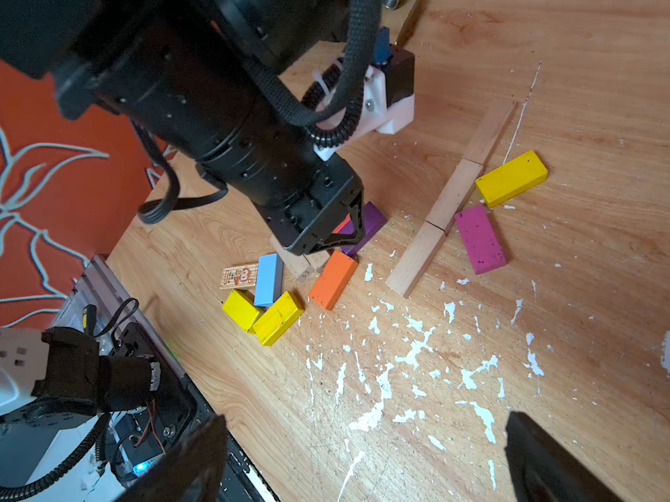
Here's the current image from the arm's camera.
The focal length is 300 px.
the purple block near (x=484, y=250) length (cm): 6.2
the yellow block near (x=523, y=173)_width (cm): 3.2
depth at the purple block near (x=484, y=250) (cm): 28.3
